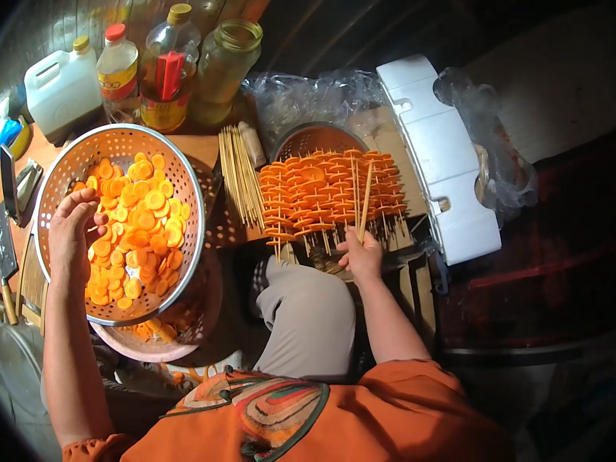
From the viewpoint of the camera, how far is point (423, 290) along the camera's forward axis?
795 mm

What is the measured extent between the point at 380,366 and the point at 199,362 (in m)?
0.577

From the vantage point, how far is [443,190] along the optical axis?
0.499 meters

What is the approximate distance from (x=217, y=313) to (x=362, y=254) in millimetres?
376

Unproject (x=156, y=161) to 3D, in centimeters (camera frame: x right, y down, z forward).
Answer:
(-29.4, -13.1, 37.7)

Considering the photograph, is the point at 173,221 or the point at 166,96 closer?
the point at 166,96

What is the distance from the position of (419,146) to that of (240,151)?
43.3 cm

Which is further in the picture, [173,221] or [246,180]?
[246,180]

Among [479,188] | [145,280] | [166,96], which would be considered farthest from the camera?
[479,188]

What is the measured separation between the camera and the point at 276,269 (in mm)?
565

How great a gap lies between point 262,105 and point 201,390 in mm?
663

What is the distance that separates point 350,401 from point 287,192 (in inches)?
16.23

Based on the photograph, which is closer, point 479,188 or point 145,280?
point 145,280

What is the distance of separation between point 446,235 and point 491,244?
0.418 ft

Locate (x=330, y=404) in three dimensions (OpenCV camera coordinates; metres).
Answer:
(0.021, 0.179, 0.195)

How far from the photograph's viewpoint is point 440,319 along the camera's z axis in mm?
1214

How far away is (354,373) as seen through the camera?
0.425 meters

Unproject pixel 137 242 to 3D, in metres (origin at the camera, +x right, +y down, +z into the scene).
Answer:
(-0.318, 0.026, 0.359)

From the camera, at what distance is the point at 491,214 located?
17.70 inches

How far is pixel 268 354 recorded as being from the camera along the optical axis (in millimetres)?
390

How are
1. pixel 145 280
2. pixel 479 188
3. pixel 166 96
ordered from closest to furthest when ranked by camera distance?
pixel 166 96 < pixel 145 280 < pixel 479 188

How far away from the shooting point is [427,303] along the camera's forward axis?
2.587ft

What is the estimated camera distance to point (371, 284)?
41.1cm
